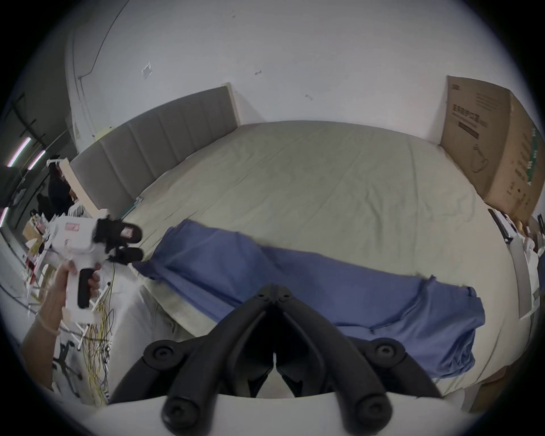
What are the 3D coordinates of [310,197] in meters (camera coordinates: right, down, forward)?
(0.089, -0.048, 0.370)

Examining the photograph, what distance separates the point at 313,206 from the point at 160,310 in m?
0.414

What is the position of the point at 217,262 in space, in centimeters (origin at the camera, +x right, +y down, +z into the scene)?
(-9.6, 7.7, 26.7)

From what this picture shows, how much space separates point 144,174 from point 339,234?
33.09 inches

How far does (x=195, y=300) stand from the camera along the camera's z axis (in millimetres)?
224

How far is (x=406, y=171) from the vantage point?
39.6cm

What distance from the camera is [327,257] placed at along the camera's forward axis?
25.7 centimetres

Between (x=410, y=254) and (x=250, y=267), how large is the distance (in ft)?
0.955

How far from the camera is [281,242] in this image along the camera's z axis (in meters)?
0.296

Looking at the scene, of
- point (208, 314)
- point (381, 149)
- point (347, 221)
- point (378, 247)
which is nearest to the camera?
point (208, 314)

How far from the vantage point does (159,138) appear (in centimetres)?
61.9

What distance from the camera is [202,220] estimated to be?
372 mm

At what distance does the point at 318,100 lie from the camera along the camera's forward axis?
82.4 cm

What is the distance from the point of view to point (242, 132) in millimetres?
924

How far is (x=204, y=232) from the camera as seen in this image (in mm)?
334

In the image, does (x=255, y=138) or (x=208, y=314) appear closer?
(x=208, y=314)

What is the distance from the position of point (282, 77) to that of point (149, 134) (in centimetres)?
86.4

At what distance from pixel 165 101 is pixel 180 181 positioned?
4.911ft

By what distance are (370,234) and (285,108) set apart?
3.431ft

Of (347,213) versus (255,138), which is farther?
(255,138)

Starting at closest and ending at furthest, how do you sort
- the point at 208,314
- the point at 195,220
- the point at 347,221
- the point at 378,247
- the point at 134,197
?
1. the point at 208,314
2. the point at 378,247
3. the point at 347,221
4. the point at 195,220
5. the point at 134,197

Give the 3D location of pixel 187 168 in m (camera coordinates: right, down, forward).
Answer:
(-0.391, -0.228, 0.654)

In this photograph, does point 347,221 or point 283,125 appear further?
point 283,125
